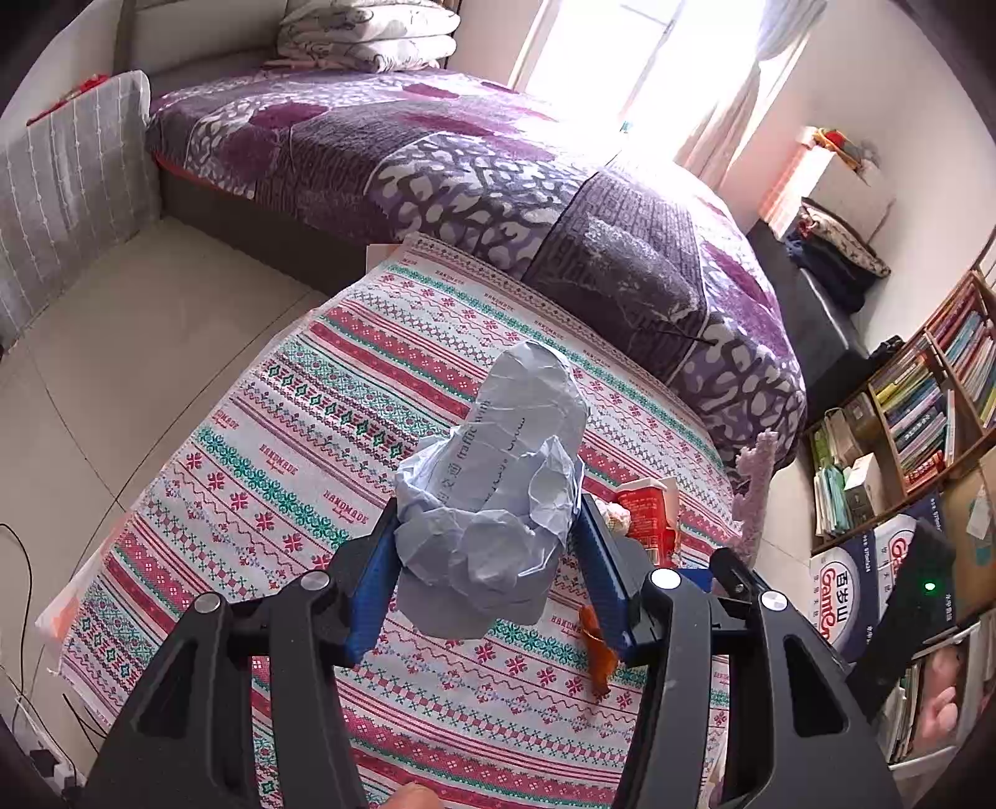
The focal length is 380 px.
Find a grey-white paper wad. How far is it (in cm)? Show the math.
Position in the image: (489, 501)
Opposite edges: (396, 482), (580, 496)
Apparent span = √((580 − 396)² + (496 − 482)²) = 185 px
Actual span ≈ 5.0 cm
Depth = focal length × actual span / apparent span = 380 × 5.0 / 185 = 10.3 cm
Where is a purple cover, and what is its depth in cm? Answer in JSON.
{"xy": [465, 161], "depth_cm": 51.8}
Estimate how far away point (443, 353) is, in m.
0.384
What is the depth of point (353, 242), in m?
0.556
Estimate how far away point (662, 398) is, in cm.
47.5
